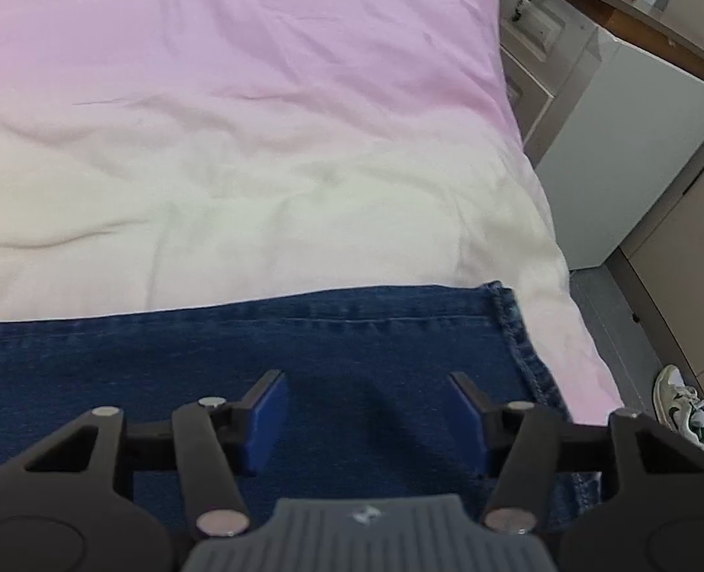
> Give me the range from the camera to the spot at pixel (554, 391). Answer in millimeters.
247
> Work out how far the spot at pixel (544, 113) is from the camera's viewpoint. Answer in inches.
32.6
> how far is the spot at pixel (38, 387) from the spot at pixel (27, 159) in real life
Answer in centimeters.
15.5
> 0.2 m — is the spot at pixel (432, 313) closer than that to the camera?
No
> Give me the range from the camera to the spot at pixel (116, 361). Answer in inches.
8.0
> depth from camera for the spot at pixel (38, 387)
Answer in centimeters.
18.8
